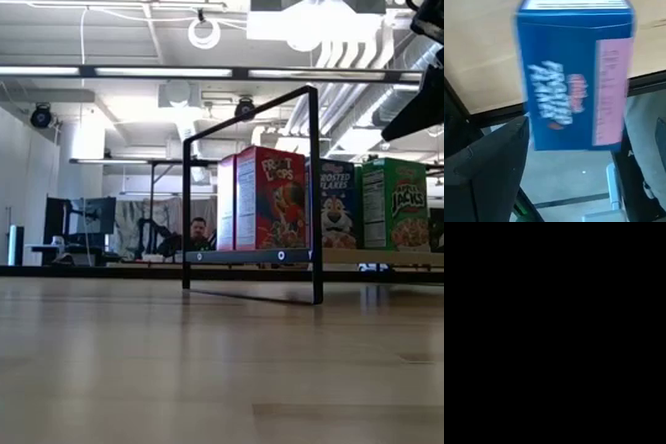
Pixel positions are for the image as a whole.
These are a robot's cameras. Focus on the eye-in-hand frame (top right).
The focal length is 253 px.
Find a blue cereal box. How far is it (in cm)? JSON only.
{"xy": [575, 60], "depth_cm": 9.5}
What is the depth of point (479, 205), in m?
0.062
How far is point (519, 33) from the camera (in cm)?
9.0
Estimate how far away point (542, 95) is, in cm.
10.6
